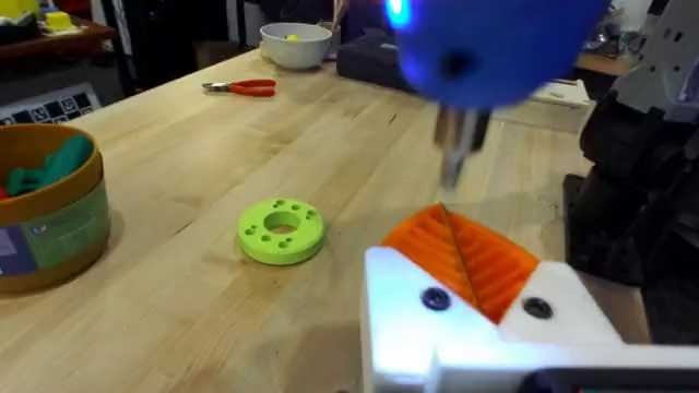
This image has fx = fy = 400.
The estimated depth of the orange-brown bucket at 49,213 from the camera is 307 millimeters.
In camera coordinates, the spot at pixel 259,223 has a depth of 404 millimeters.
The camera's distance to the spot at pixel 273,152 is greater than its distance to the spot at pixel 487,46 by 503 millimeters.
